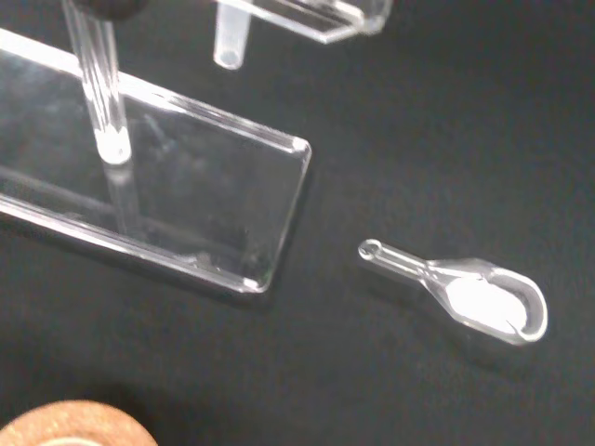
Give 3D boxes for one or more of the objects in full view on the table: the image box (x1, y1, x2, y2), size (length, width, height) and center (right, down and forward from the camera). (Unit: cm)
1. clear glass scoop: [359, 240, 548, 345], [10.5, 3.2, 2.4], [8.4, 3.4, 30.5] cm

